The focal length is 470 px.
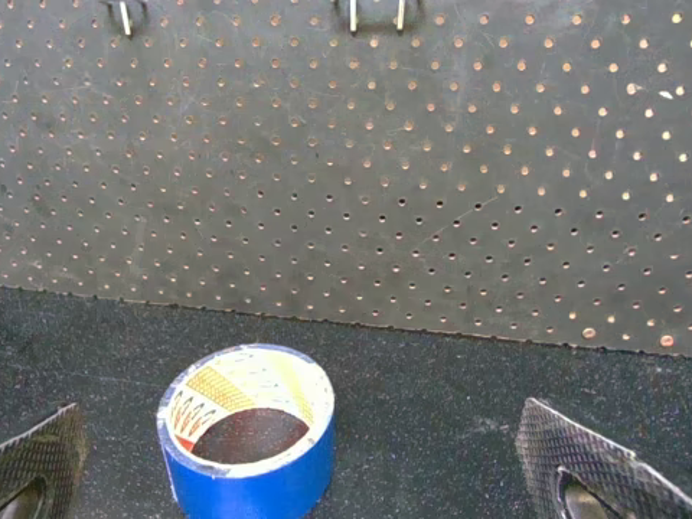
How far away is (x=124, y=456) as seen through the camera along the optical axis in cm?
25.8

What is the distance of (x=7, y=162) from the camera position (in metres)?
0.368

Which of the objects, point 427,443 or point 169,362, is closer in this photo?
point 427,443

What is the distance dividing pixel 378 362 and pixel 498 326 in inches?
4.01

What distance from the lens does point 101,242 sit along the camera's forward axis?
39.1 centimetres

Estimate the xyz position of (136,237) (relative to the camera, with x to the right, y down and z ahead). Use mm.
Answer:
(-178, -19, 384)

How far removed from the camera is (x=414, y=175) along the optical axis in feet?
1.099

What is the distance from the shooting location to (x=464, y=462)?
27.0 centimetres

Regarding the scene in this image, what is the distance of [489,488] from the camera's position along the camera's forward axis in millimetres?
256

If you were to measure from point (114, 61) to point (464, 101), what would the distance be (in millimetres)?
244

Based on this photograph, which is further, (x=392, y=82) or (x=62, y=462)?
(x=392, y=82)

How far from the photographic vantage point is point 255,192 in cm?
35.4

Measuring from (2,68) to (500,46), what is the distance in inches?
14.02

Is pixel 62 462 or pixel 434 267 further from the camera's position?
pixel 434 267

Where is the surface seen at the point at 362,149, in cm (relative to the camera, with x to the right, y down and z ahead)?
(1.1, -7.7, 33.1)

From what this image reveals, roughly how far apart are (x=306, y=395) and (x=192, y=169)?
194 mm

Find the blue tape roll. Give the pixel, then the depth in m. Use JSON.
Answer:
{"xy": [254, 488], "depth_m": 0.207}

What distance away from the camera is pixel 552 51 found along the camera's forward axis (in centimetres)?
29.3
